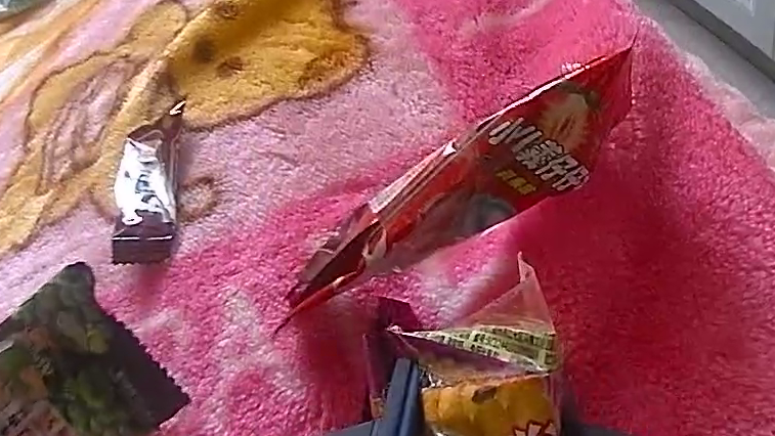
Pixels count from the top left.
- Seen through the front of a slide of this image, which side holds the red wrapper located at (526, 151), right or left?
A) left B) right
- B
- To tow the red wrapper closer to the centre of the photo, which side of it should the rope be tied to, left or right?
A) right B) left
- B
